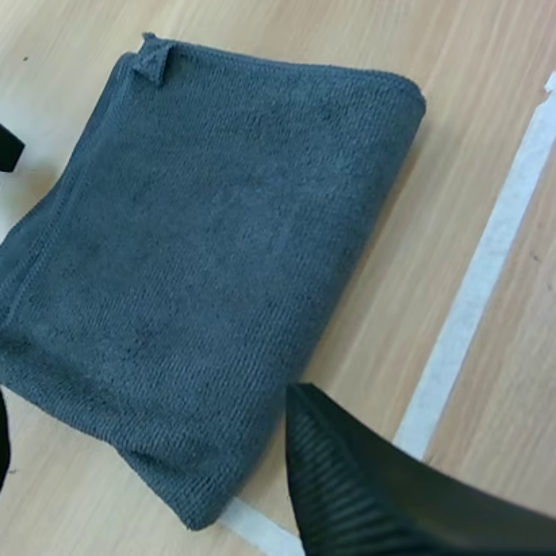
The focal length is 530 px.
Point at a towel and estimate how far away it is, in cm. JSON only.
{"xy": [152, 306], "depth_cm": 25.8}
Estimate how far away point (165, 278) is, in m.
0.26
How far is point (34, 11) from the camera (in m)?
0.41
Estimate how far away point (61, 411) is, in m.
0.24
